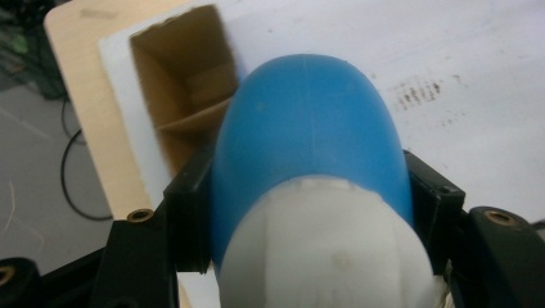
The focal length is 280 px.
> I need to know which of the spot at pixel <525, 90> and the bottle seen at <309, 146> is farther from the camera.
Looks like the spot at pixel <525, 90>.
> I need to know which of the spot at pixel <373, 80> and the spot at pixel <23, 93> is farther from the camera.
Looks like the spot at pixel <23, 93>.
> I need to know which of the spot at pixel <528, 205> and the spot at pixel <75, 18> is farther from the camera.
Looks like the spot at pixel <75, 18>.
> I need to know which of the spot at pixel <456, 213> and the spot at pixel <91, 41> is farther from the camera.
Looks like the spot at pixel <91, 41>.
> What is the distance between the spot at pixel <23, 93> and the spot at pixel <373, 80>, measured point to point? In metres, please.
Somewhere around 1.501 m.
> How far off is the bottle seen at <309, 146> from the spot at pixel <525, 90>? In metres, please.
I'd say 0.504 m.
